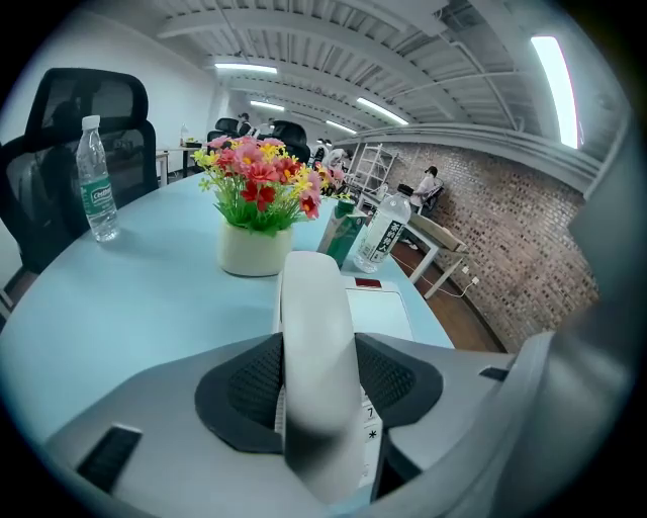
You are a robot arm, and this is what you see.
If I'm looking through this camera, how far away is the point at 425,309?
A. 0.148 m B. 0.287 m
B
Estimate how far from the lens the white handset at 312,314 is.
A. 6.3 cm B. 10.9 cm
B
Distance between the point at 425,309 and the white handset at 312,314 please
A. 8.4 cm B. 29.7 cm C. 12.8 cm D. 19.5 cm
B
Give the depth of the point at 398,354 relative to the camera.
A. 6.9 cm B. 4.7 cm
A
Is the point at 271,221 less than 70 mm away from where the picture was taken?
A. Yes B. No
B
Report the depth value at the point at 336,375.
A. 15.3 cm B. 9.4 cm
B
